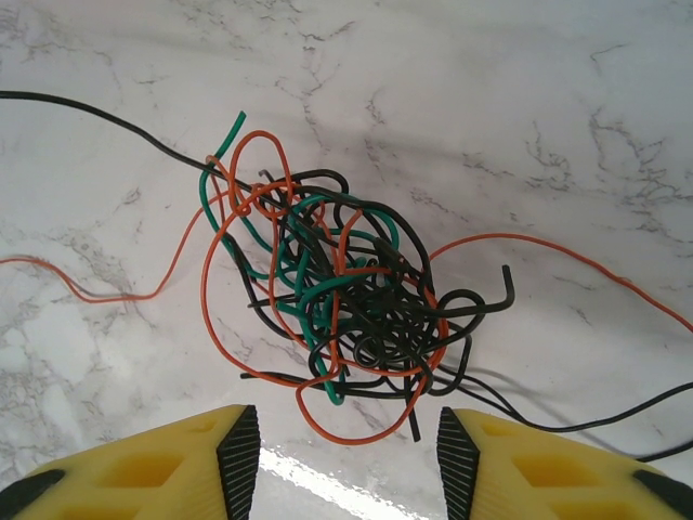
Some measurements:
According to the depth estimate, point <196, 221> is 23.8 cm from the camera.
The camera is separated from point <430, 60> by 20.7 cm.
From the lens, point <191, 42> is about 25.1 cm away.
